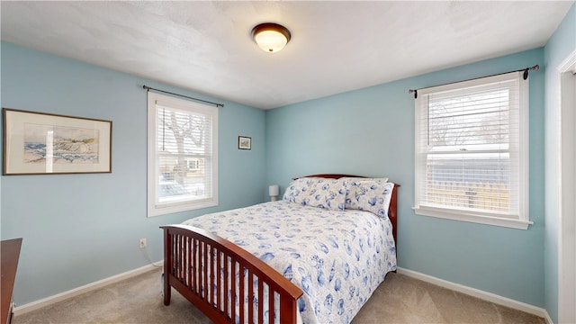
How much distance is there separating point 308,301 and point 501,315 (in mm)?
1965

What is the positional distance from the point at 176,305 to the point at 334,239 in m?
1.57

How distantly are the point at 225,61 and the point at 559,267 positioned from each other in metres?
3.24

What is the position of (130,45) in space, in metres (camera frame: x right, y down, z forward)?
(-1.37, -1.02, 2.01)

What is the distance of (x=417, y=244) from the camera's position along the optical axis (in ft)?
8.74

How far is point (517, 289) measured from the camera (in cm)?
212

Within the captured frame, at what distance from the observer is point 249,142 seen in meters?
4.08

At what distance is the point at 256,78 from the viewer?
2.78 m

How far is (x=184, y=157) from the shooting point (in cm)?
322

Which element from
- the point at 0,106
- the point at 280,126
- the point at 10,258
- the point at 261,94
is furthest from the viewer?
the point at 280,126

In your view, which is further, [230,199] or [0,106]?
[230,199]

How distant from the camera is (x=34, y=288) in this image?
2080 millimetres

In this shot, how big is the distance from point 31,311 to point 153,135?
1.94 meters

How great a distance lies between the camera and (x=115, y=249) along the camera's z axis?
255 centimetres

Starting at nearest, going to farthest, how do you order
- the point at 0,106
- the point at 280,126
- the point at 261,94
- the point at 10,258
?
the point at 10,258 < the point at 0,106 < the point at 261,94 < the point at 280,126

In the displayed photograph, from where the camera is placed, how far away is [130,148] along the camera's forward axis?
2668 mm

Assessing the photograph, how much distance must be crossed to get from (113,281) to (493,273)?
3.92m

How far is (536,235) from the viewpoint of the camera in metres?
2.05

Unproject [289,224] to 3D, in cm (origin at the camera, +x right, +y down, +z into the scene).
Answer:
(1, 58, 212)

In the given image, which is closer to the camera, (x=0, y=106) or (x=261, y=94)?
(x=0, y=106)

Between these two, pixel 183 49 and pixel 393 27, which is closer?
pixel 393 27

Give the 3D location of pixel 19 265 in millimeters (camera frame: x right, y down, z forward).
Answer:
(-2360, 913, 2018)

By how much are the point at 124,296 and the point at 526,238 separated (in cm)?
383
